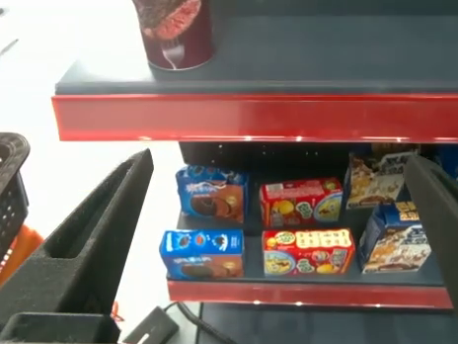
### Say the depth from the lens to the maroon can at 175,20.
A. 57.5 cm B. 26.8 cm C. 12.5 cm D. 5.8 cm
B.

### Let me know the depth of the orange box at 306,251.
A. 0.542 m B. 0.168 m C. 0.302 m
A.

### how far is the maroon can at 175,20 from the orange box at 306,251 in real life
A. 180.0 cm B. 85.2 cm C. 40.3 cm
C.

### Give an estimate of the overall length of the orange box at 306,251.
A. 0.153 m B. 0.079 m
A.

